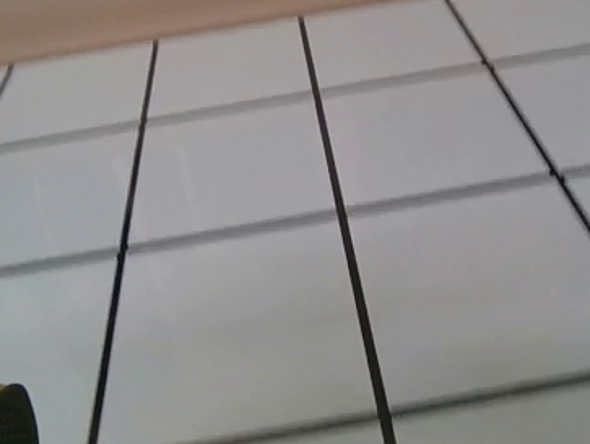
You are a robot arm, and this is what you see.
(1) What is the range offset of the point at (234, 15) behind the point at (574, 343), in millimeters?
Solution: 230 millimetres.
(2) More than 600 millimetres between the camera and the point at (210, 327)? (Y/N)
Solution: N.
(3) Could you figure out which of the point at (220, 156) and the point at (26, 407) is farther away?
Solution: The point at (220, 156).
(4) For this image, determine the depth of the point at (246, 109). Report lengths in millimeters.
Solution: 362 millimetres.
(5) Find the depth of the point at (166, 208). Report lengths in millimeters.
Solution: 311 millimetres.
(6) How far is the point at (26, 407) located from the point at (166, 208), in millimeters?
Solution: 219 millimetres.
(7) If you stretched a string from the point at (210, 327) straight to the point at (234, 15), how long would it be, in millimeters?
Solution: 276 millimetres.
